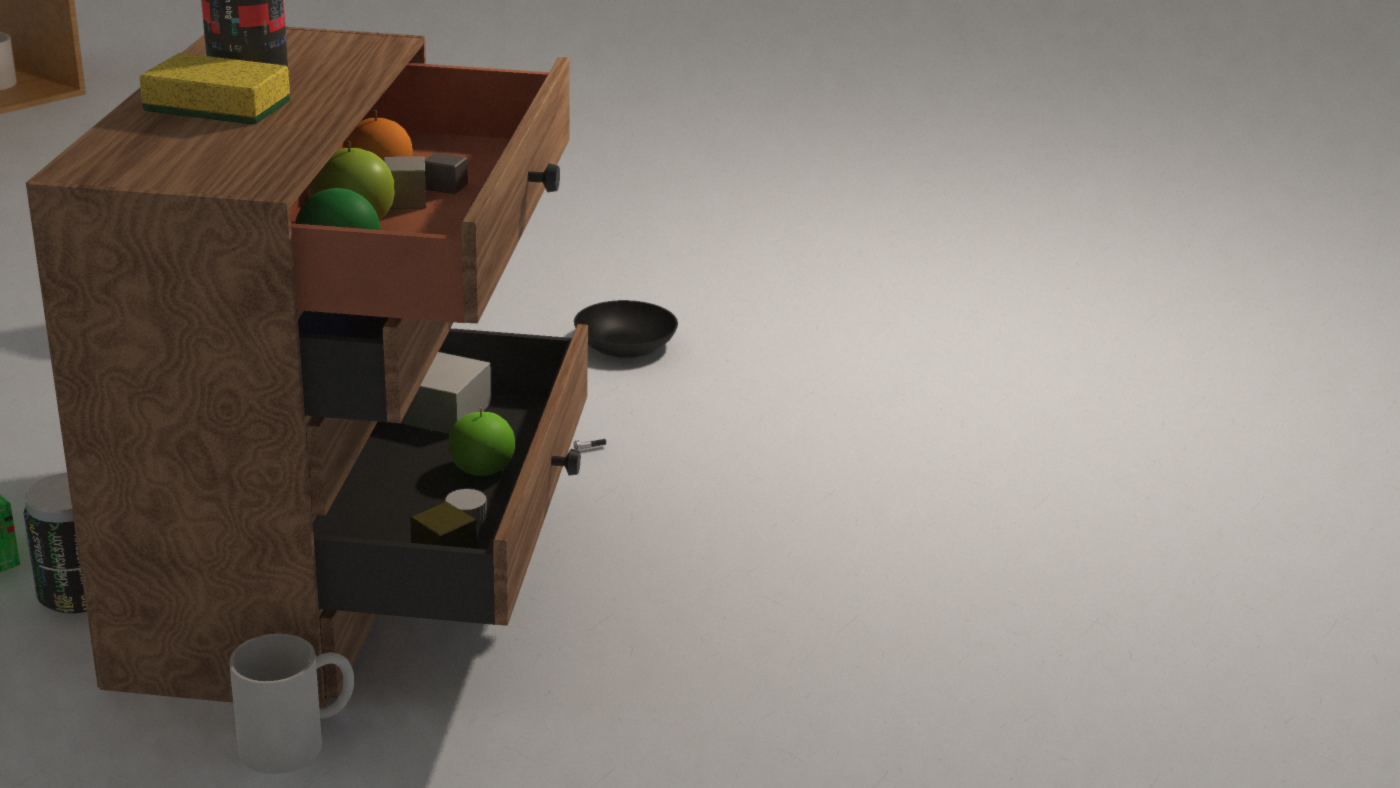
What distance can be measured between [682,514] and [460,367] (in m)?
0.301

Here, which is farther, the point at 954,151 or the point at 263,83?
the point at 954,151

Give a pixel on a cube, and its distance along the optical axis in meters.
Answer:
(408, 181), 1.757 meters

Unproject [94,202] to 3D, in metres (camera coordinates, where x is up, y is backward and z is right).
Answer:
(0.159, -1.529, -0.502)

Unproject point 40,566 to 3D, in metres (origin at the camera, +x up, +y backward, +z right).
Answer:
(-0.173, -1.852, -0.662)

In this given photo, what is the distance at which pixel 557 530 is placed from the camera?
6.730ft

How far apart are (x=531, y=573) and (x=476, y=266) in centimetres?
53.4

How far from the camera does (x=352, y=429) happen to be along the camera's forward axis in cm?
172.8

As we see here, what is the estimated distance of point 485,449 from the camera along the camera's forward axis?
1893 millimetres

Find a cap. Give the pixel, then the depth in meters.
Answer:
(470, 503), 1.840 meters

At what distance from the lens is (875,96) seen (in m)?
3.435

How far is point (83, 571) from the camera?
170.5cm

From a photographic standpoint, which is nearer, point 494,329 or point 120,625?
point 120,625

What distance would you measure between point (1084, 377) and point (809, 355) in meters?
0.364

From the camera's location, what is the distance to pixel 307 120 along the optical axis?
5.545 ft

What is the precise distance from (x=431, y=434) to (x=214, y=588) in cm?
37.0

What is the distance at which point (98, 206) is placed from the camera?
5.021 ft

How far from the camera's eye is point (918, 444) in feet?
7.401

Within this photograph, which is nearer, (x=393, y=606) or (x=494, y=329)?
(x=393, y=606)
